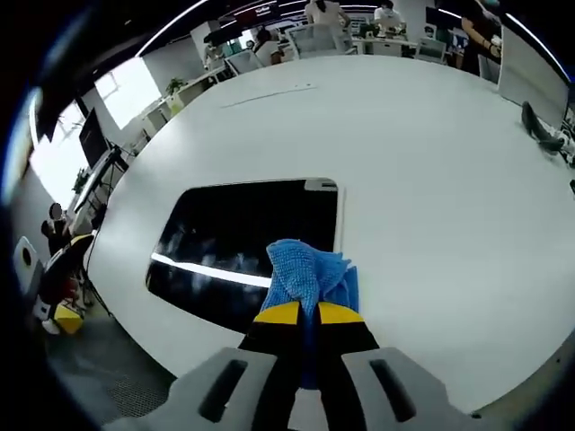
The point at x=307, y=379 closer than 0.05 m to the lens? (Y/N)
N.

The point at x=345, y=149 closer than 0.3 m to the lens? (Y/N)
Y.

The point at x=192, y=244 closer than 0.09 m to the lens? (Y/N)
N.

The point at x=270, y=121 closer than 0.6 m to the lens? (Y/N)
Y.

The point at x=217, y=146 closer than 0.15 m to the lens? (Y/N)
N.

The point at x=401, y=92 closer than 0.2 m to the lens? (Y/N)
N.

